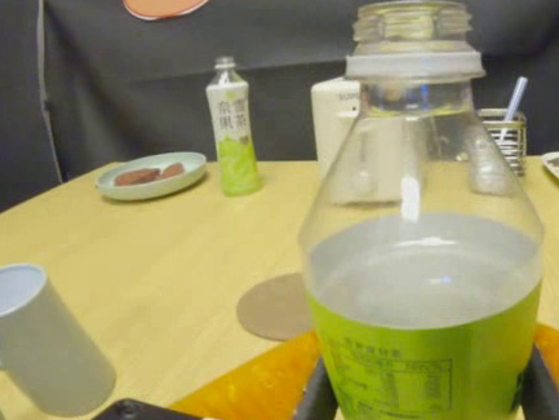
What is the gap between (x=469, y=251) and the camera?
0.279ft

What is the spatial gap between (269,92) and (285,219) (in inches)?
16.36

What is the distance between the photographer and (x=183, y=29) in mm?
801

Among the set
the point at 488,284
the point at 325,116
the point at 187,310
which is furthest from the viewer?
the point at 325,116

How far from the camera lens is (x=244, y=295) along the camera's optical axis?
32.3 cm

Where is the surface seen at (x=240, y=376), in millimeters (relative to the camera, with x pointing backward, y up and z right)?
(-119, -58, -16)

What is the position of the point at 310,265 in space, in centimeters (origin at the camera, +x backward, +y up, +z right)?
(-10.5, -1.6, 0.7)

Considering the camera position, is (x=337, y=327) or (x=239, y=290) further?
(x=239, y=290)

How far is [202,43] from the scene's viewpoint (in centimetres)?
79.9

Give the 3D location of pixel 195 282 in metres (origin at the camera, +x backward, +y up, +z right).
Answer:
(-0.357, -0.072, -0.077)

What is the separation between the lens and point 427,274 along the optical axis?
8.6 centimetres

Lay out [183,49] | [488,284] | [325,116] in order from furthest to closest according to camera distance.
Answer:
[183,49], [325,116], [488,284]

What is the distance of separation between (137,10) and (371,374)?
0.99 m

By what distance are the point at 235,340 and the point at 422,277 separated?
21.2cm

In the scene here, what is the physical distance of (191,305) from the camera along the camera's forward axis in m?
0.32

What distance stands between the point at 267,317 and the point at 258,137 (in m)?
0.59

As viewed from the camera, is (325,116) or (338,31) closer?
(325,116)

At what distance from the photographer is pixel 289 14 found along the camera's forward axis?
718 millimetres

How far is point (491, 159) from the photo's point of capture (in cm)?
9.1

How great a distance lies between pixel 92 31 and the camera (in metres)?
0.88

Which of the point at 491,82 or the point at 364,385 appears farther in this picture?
the point at 491,82

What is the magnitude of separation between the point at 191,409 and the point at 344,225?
0.07 m

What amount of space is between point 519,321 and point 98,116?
105.5 centimetres
